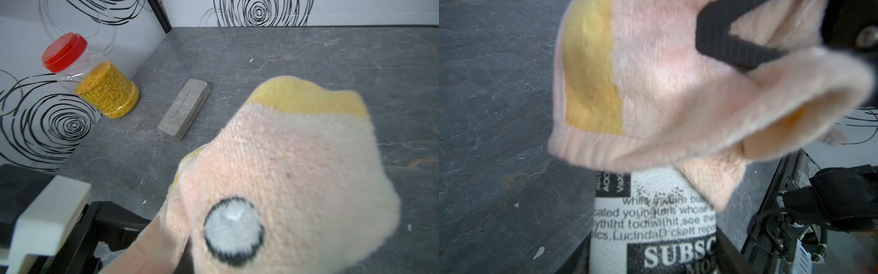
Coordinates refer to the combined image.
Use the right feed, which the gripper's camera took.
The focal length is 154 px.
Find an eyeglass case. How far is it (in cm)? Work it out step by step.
Position in the image: (652, 225)
Endpoints: (593, 220), (715, 220)
Size in the image = 715 - 593 = 122 px
Actual size ~ 5.7 cm
Depth = focal length * actual size / size in the image = 154 * 5.7 / 122 = 7.2 cm
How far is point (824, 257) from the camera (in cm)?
32.8
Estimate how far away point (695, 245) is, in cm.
6.9
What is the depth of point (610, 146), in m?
0.07
